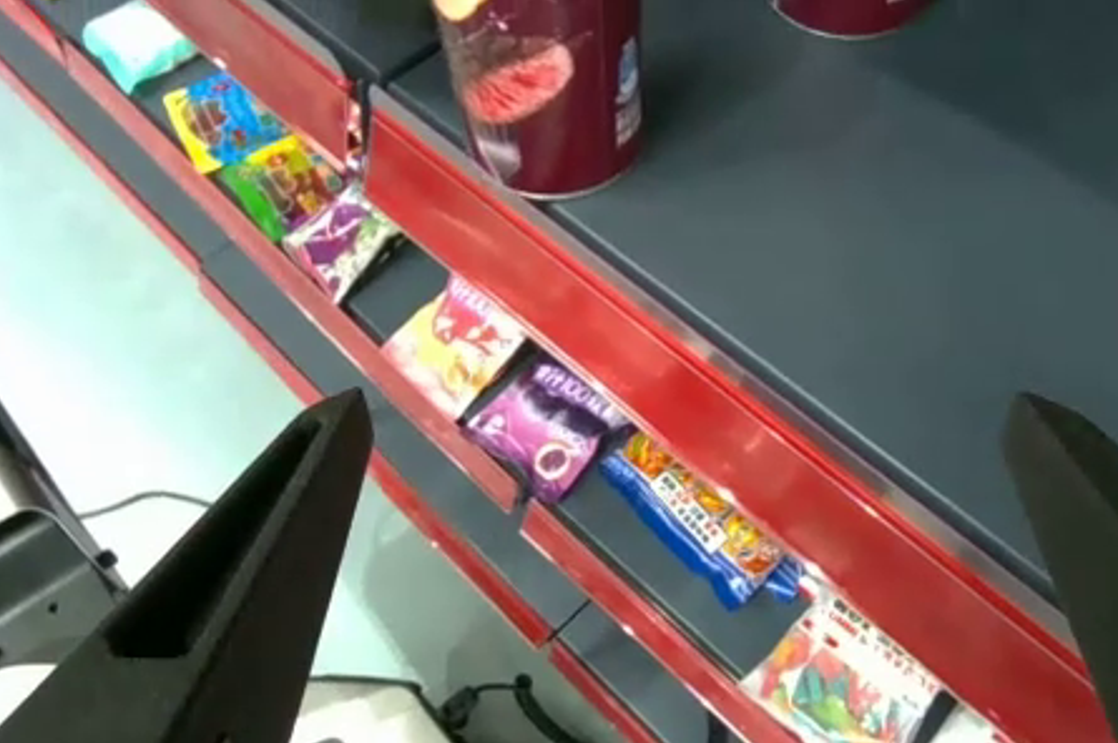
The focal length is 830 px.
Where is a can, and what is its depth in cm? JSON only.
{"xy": [541, 48], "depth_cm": 23.1}
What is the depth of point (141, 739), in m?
0.068
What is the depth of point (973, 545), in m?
0.227
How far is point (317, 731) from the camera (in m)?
0.920
